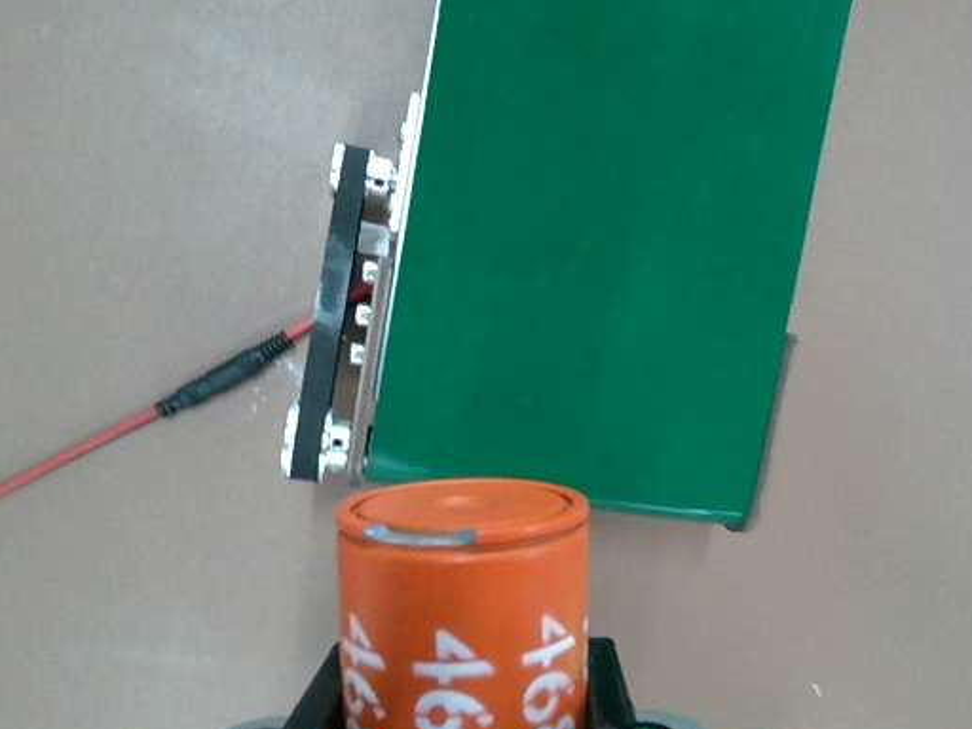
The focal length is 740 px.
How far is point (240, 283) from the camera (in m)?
0.304
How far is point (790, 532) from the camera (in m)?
0.371
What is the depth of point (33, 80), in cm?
28.0
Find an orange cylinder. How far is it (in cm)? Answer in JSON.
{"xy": [462, 572], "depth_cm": 10.8}
